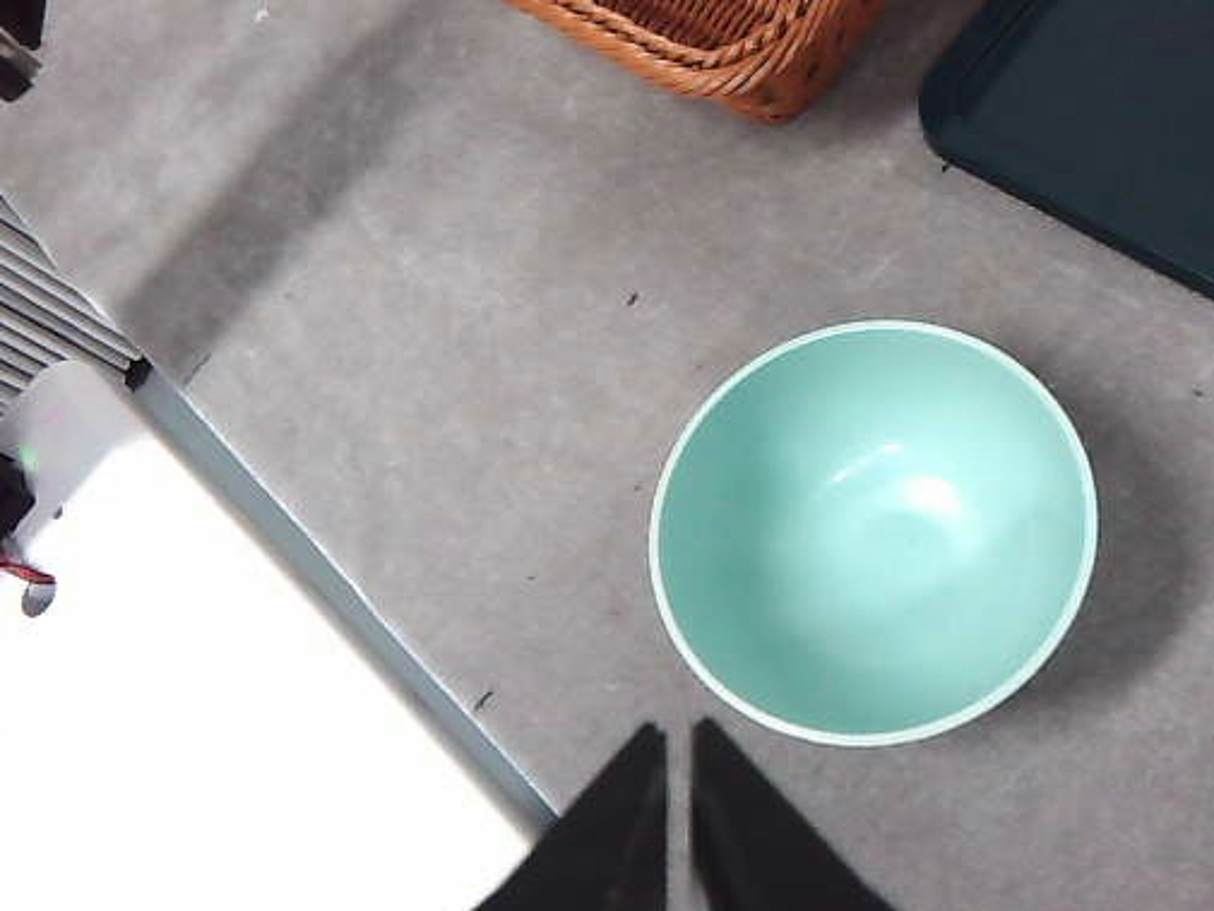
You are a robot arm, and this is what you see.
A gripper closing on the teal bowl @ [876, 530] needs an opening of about 118 mm.
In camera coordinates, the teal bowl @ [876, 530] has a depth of 341 mm.
